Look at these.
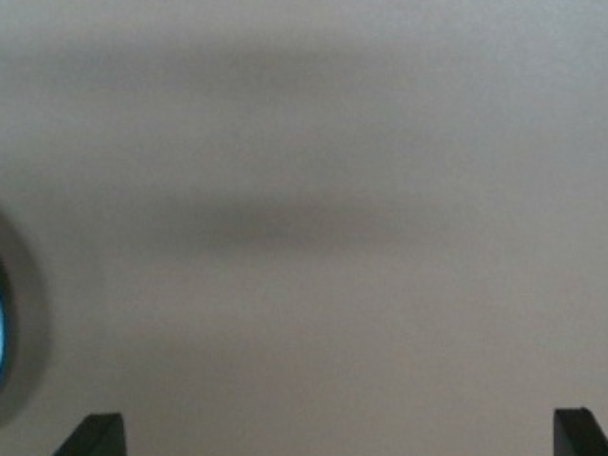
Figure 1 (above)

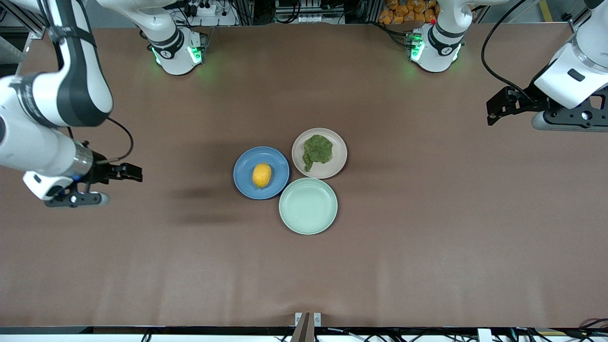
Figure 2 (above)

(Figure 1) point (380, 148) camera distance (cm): 42
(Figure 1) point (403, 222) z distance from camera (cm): 43
